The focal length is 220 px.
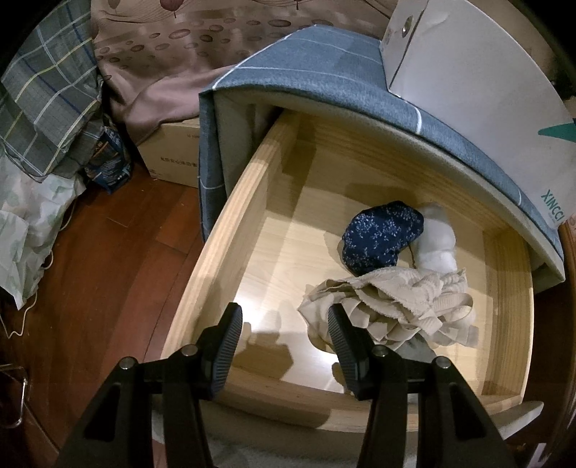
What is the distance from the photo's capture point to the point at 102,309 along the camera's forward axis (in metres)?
0.438

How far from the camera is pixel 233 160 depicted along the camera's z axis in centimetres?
18.6

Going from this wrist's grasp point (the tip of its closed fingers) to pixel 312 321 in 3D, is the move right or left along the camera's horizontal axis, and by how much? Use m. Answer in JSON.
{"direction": "right", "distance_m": 0.025}

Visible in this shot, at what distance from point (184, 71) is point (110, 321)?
691 mm

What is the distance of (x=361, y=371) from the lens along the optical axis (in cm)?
6.6

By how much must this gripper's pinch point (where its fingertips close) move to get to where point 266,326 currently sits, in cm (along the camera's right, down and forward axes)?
(-1.6, 3.5, 5.8)

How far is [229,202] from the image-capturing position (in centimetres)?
14.6

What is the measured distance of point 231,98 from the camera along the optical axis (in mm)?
120

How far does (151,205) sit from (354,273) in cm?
61.4

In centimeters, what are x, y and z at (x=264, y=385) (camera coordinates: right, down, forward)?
(-1.4, 9.6, 13.2)

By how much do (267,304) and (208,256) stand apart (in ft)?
0.285

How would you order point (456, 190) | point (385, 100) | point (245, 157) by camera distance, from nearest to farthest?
point (385, 100) < point (245, 157) < point (456, 190)

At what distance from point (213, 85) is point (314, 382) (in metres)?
0.245

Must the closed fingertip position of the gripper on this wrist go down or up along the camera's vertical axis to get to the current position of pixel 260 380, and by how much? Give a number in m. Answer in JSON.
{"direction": "down", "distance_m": 0.067}

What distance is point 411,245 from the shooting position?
0.758 feet

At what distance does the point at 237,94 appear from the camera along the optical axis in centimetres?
11.5

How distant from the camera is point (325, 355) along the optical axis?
0.605 ft

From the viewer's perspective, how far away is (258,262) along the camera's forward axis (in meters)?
0.210

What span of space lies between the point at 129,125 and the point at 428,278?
66.2 cm

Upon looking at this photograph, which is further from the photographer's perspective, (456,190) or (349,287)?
(456,190)

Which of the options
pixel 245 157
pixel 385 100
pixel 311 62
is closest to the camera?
pixel 385 100

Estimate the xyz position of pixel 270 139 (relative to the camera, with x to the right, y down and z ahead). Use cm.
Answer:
(-1.2, -9.5, 17.7)

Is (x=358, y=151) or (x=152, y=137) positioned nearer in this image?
(x=358, y=151)

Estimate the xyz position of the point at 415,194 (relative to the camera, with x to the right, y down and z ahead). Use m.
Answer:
(0.188, -0.077, 0.273)

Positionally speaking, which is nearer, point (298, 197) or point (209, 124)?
point (209, 124)

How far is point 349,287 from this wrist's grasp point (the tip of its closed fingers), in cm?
6.5

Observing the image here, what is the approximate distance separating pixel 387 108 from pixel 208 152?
0.139 m
